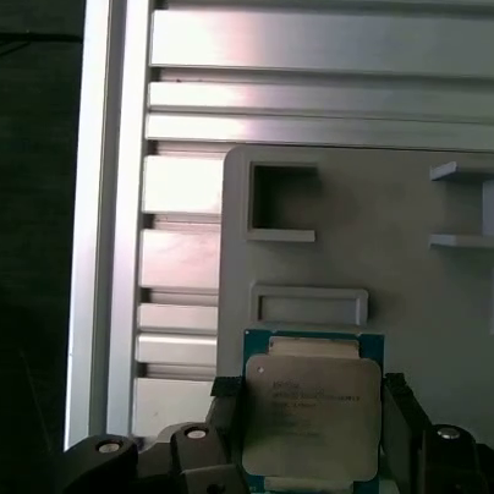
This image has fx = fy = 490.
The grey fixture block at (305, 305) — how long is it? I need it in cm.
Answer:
5.7 cm
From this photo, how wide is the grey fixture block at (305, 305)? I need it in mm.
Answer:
19 mm
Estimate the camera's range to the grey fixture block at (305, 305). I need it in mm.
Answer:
242 mm
